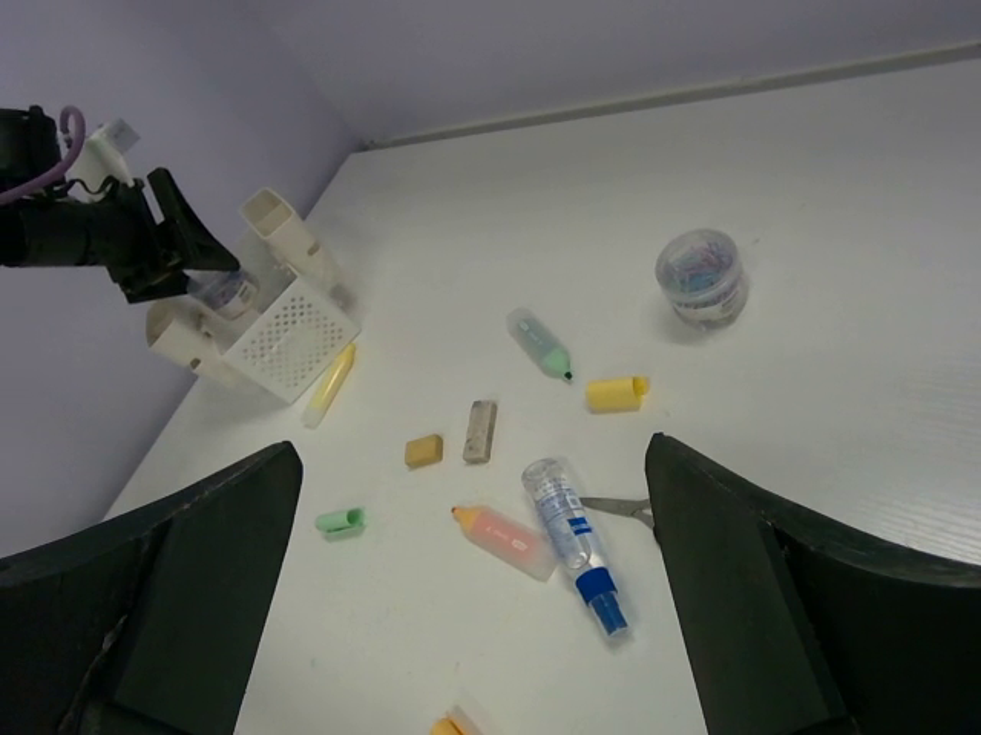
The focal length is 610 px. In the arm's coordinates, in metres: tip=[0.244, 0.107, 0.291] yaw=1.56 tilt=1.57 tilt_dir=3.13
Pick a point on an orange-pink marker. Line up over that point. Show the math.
Orange-pink marker: at (512, 542)
Spot straight below the gripper: (732, 682)
Error right in the image ≈ -0.128 m
Error up in the image ≈ 0.107 m
Image right, in the arm's axes = (cos(yaw), sin(yaw)) = (cos(1.56), sin(1.56)) = (0.011, 1.000)
Image up, in the arm's axes = (-sin(yaw), cos(yaw)) = (-1.000, 0.011)
Move = error right × image right + error up × image up = -0.128 × (0.011, 1.000) + 0.107 × (-1.000, 0.011) = (-0.108, -0.127) m
Goal = tip + move = (0.244, 0.107) + (-0.108, -0.127) = (0.136, -0.020) m
Length of the move = √((-0.108)² + (-0.127)²) = 0.167 m
Lined up already (within 0.02 m)? 0.167 ≥ 0.02, so no
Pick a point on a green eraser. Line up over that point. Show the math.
Green eraser: at (339, 521)
Spot straight below the gripper: (732, 682)
Error right in the image ≈ -0.293 m
Error up in the image ≈ 0.160 m
Image right, in the arm's axes = (cos(yaw), sin(yaw)) = (cos(1.56), sin(1.56)) = (0.011, 1.000)
Image up, in the arm's axes = (-sin(yaw), cos(yaw)) = (-1.000, 0.011)
Move = error right × image right + error up × image up = -0.293 × (0.011, 1.000) + 0.160 × (-1.000, 0.011) = (-0.163, -0.291) m
Goal = tip + move = (0.244, 0.107) + (-0.163, -0.291) = (0.081, -0.184) m
Length of the move = √((-0.163)² + (-0.291)²) = 0.334 m
Lined up already (within 0.02 m)? 0.334 ≥ 0.02, so no
